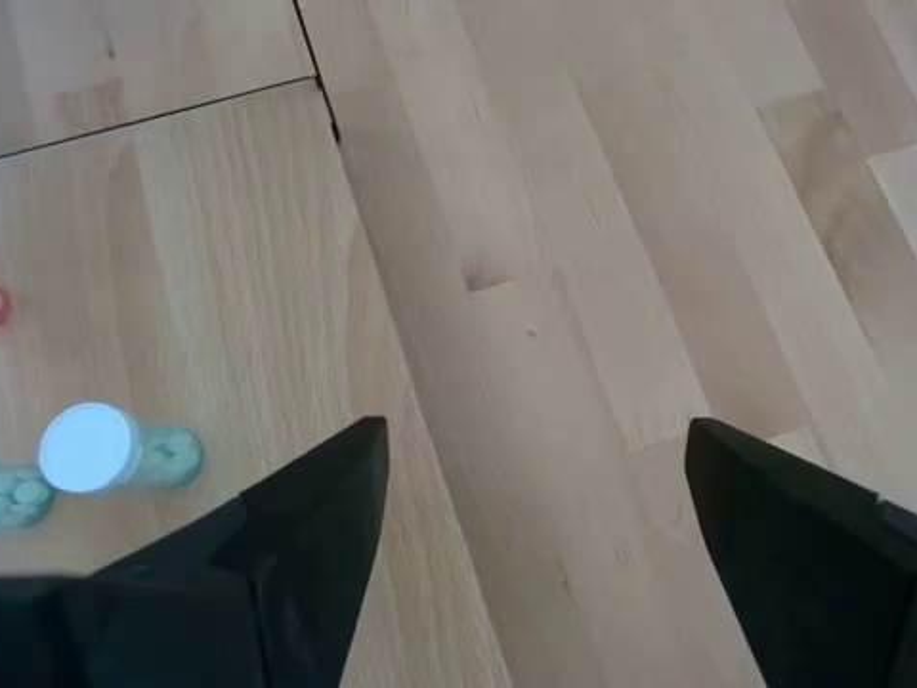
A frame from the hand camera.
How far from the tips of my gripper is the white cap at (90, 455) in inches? 5.8
